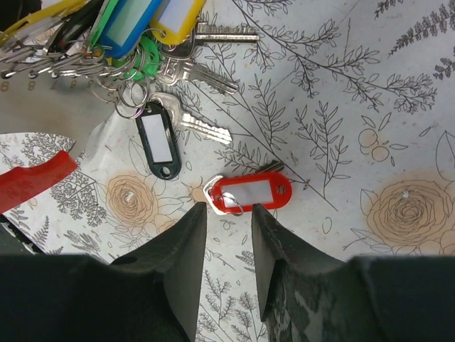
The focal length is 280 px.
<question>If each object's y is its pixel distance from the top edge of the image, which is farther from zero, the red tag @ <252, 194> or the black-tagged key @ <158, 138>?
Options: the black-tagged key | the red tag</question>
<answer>the red tag</answer>
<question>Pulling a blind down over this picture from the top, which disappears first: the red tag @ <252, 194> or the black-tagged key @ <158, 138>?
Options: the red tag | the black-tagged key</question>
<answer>the black-tagged key</answer>
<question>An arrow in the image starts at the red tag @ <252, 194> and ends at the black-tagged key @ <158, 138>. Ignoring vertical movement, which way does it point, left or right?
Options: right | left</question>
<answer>left</answer>
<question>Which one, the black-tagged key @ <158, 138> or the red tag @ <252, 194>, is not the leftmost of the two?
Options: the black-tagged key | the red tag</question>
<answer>the red tag</answer>
